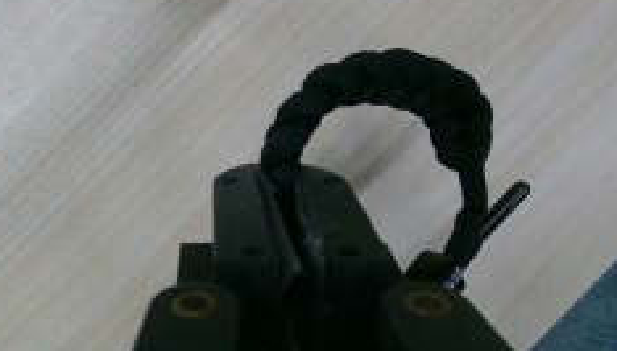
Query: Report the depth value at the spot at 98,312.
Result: Around 159 millimeters
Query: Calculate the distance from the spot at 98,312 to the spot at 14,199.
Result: Around 40 millimeters
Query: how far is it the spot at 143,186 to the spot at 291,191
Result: Around 64 millimeters
